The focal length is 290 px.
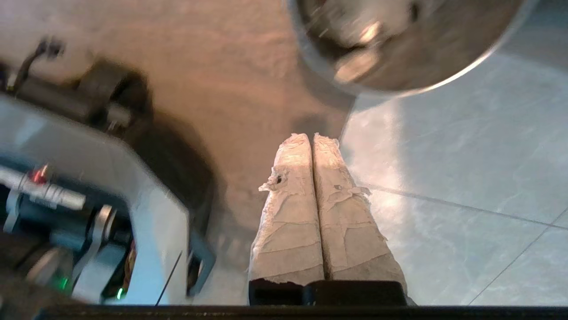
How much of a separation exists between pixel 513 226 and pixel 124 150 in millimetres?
920

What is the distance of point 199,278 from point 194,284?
0.024 m

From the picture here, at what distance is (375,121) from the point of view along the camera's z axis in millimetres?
615

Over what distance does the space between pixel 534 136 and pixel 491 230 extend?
0.909 ft

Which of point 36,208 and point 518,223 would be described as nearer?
point 36,208

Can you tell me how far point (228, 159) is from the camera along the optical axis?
697 millimetres

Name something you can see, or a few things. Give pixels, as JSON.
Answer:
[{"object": "steel bin", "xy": [399, 44]}]

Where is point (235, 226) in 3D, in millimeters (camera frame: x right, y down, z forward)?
(-146, 186, 829)

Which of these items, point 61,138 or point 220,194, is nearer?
point 61,138

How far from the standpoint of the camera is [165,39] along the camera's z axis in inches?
21.49

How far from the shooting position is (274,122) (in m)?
0.633

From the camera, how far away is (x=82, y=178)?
421 millimetres

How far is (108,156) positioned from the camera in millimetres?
395

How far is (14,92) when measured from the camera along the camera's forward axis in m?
0.366

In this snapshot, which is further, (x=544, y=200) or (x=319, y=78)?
(x=544, y=200)

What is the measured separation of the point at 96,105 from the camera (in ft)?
1.361

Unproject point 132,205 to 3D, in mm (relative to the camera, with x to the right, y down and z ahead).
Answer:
(-240, 68, 446)

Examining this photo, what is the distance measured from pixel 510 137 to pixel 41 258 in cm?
87.8
